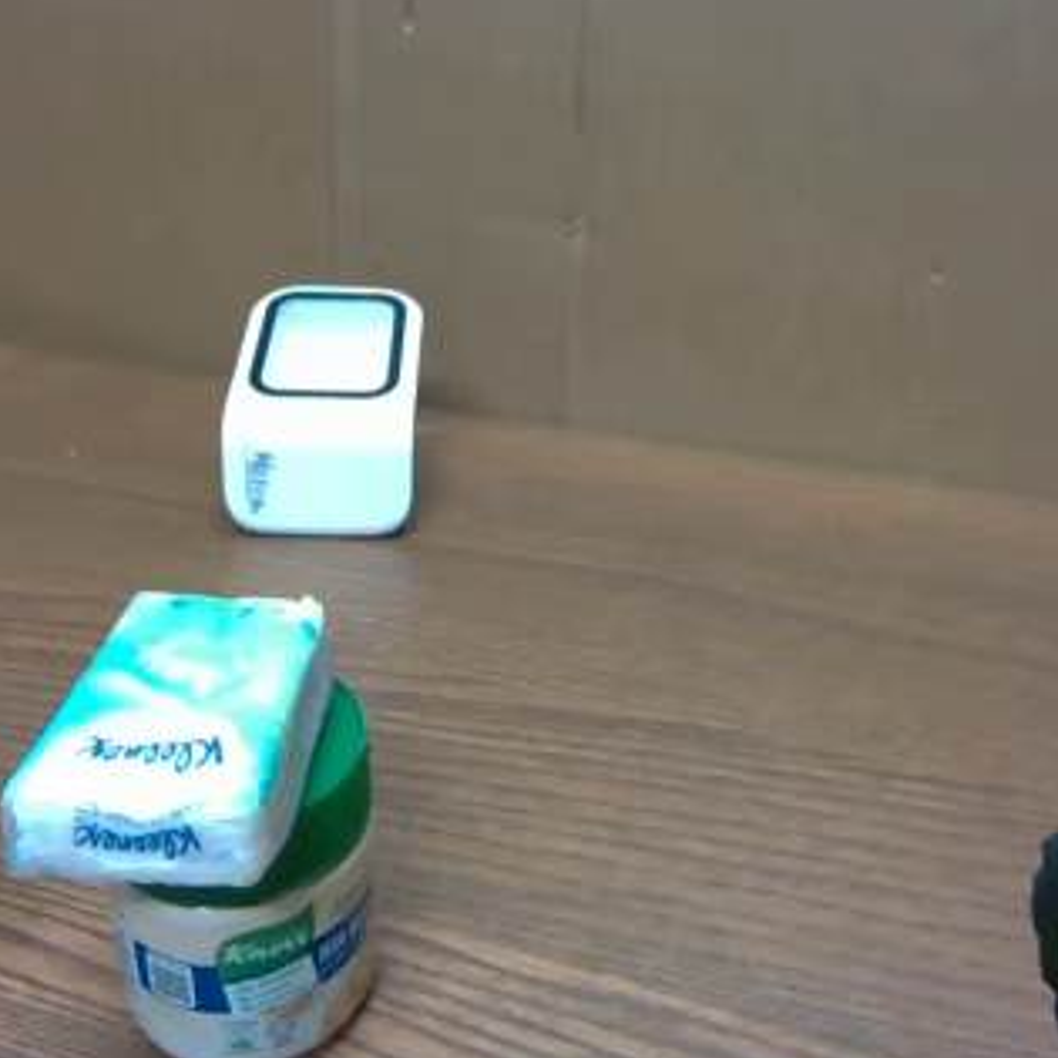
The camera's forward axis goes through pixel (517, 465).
Operator: quick one: x, y, z of the Kleenex pack from the camera in inches? axes x right, y down, z forward.
Robot: (-2.7, 2.4, 8.3)
Operator: The camera defines the axes x right, y down, z forward. What's the position of the jar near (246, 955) relative to it in inches?
Robot: (-2.4, 4.4, 9.8)
